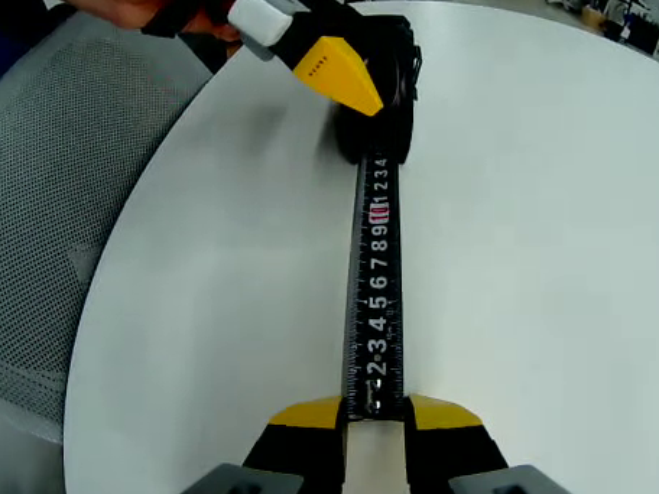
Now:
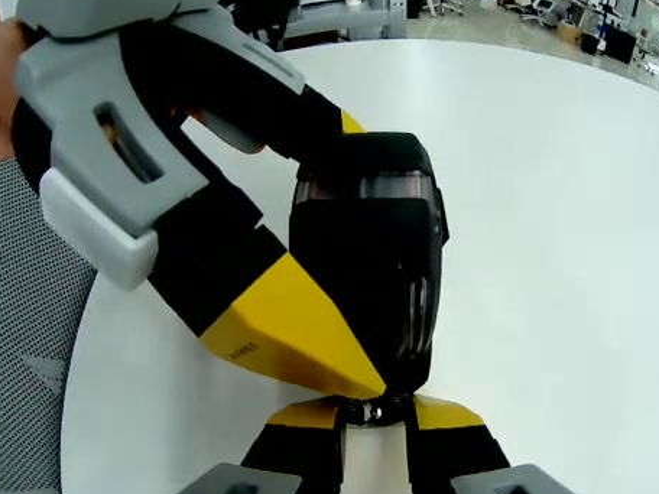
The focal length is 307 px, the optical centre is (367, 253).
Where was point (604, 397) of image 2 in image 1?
[557, 202]
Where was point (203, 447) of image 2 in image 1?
[249, 212]
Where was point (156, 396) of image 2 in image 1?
[216, 190]
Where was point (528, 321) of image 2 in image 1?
[490, 146]
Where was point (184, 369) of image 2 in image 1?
[243, 170]
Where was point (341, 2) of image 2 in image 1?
out of view
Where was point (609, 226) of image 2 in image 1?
[564, 114]
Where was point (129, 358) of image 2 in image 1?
[195, 175]
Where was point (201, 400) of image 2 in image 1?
[254, 184]
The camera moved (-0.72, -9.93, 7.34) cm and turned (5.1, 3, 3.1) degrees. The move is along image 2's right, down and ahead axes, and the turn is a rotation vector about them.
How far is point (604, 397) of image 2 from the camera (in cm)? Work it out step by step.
In image 1: (557, 202)
Lens distortion: too large to triangulate
Estimated depth ≈ 11.0 cm
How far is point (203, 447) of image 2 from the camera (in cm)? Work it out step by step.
In image 1: (249, 212)
Lens distortion: too large to triangulate
Estimated depth ≈ 11.1 cm
